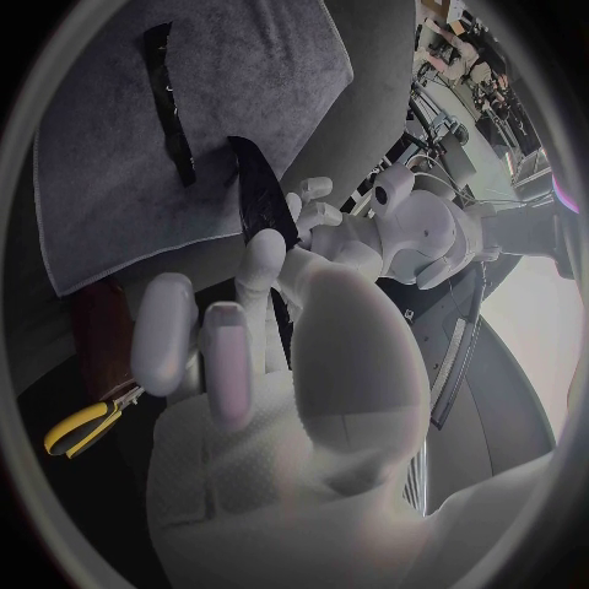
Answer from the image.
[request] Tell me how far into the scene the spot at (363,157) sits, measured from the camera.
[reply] Approximately 39.2 cm.
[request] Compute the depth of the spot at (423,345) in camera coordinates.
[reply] Approximately 166.5 cm.
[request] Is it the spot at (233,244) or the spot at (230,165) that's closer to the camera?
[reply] The spot at (230,165).
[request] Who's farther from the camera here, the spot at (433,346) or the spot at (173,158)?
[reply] The spot at (433,346).
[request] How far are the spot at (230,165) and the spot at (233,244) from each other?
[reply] Approximately 15.4 cm.
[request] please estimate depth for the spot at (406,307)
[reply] Approximately 215.8 cm.
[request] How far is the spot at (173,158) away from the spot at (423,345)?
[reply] Approximately 248.2 cm.
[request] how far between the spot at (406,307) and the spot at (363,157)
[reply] Approximately 241.7 cm.
